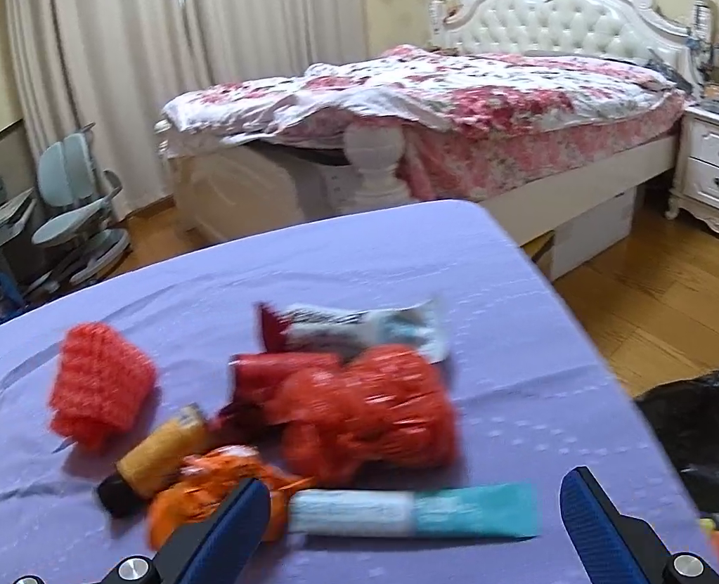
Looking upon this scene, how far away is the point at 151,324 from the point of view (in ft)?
1.03

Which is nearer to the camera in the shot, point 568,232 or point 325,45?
point 568,232

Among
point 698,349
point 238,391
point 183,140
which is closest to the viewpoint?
point 238,391

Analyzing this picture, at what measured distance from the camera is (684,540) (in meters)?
0.11

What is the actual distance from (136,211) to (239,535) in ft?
9.80

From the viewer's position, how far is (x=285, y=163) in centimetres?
90.5

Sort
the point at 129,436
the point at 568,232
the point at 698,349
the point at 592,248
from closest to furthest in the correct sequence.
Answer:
1. the point at 129,436
2. the point at 698,349
3. the point at 568,232
4. the point at 592,248

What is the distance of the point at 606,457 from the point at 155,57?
297.3cm

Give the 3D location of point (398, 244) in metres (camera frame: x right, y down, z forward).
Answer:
(0.030, -0.037, 0.336)

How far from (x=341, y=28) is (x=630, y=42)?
2037mm

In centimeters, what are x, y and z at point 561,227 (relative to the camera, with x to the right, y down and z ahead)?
(56.9, -20.3, 114.0)

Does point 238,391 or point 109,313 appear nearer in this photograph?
point 238,391

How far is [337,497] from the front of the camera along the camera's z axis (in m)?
0.15

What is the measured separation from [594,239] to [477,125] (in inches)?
33.42

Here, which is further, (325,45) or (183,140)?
(325,45)

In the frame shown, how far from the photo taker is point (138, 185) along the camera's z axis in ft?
8.32

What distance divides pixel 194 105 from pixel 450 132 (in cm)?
129.7

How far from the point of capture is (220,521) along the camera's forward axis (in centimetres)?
8.7

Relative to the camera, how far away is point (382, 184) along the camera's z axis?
0.67 metres

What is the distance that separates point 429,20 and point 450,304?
3226 mm

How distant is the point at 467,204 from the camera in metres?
0.39

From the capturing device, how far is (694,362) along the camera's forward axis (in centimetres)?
89.4

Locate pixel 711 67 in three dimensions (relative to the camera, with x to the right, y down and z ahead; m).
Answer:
(1.582, -1.192, 1.334)
